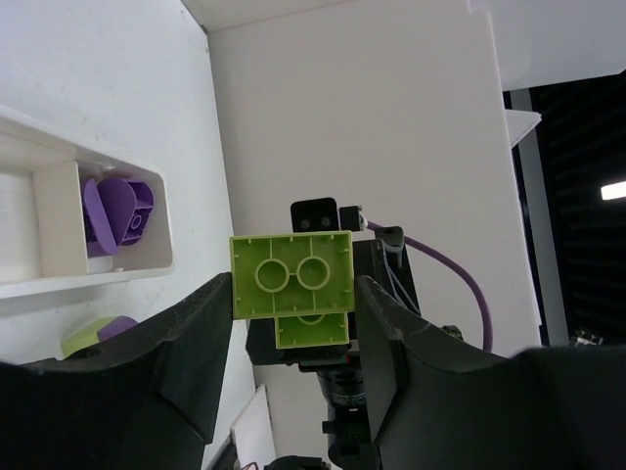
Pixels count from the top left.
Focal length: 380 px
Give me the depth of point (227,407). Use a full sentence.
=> The depth of point (227,407) is 58.3 cm.
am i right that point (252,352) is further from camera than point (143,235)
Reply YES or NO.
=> NO
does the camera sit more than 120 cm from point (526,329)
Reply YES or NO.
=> NO
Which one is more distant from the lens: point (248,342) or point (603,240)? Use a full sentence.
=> Seen from the camera, of point (248,342) and point (603,240) the further one is point (603,240).
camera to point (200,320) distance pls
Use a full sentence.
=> The distance from the camera to point (200,320) is 10.4 cm.
